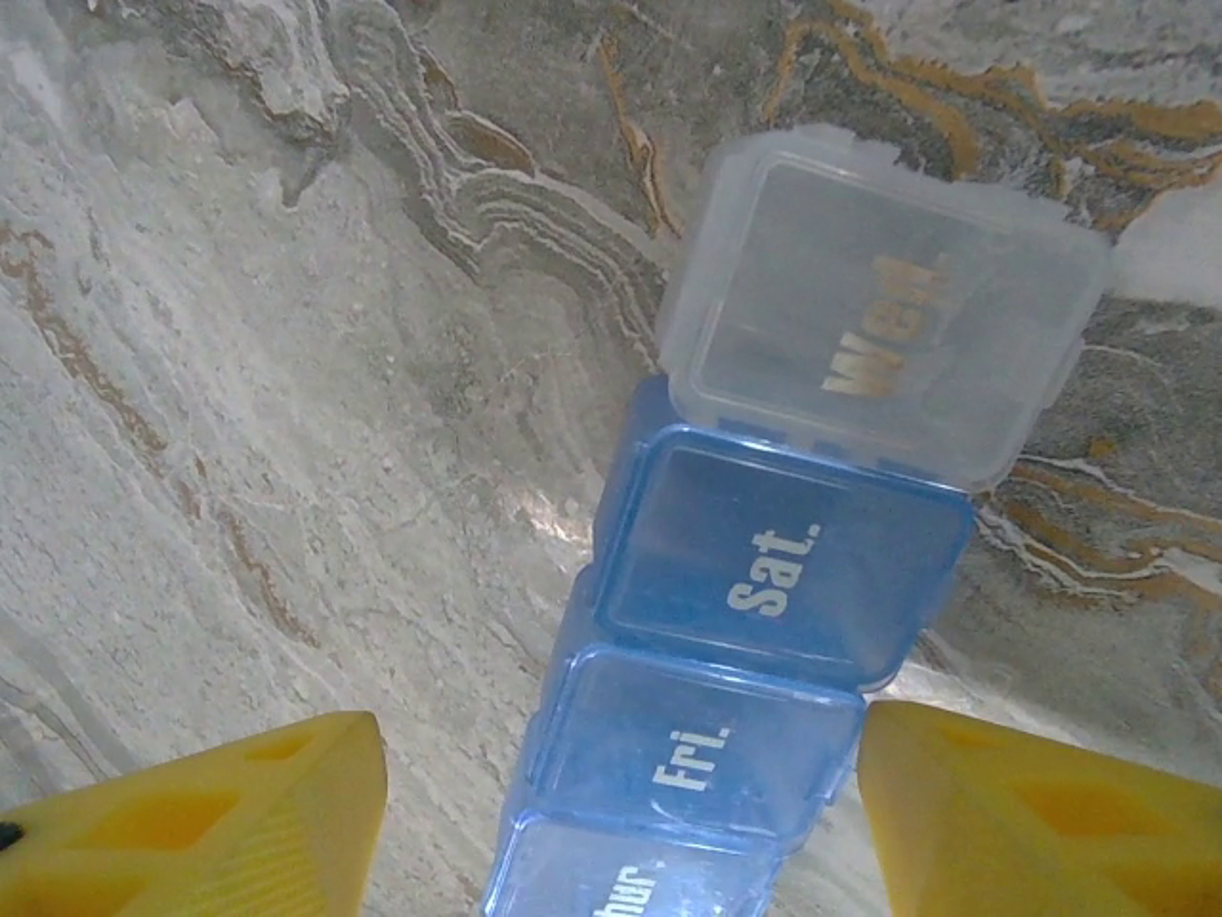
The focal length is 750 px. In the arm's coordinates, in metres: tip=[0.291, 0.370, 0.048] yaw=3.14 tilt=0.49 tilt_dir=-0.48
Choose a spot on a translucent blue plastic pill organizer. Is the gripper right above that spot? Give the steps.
Translucent blue plastic pill organizer: pixel (745, 652)
Going straight down, the gripper lands at: (629, 732)
Gap right in the picture ≈ 0.013 m
Gap up in the picture ≈ 0.011 m
Picture right, in the arm's axes = (cos(yaw), sin(yaw)) = (cos(3.14), sin(3.14)) = (-1.000, 0.002)
Picture up, in the arm's axes = (-sin(yaw), cos(yaw)) = (-0.002, -1.000)
Move = gap right × picture right + gap up × picture up = 0.013 × (-1.000, 0.002) + 0.011 × (-0.002, -1.000) = (-0.013, -0.011) m
Goal = tip + move = (0.291, 0.370) + (-0.013, -0.011) = (0.278, 0.359) m
Distance to move = √((-0.013)² + (-0.011)²) = 0.017 m
Lined up (within 0.02 m)? 0.017 < 0.02, so yes
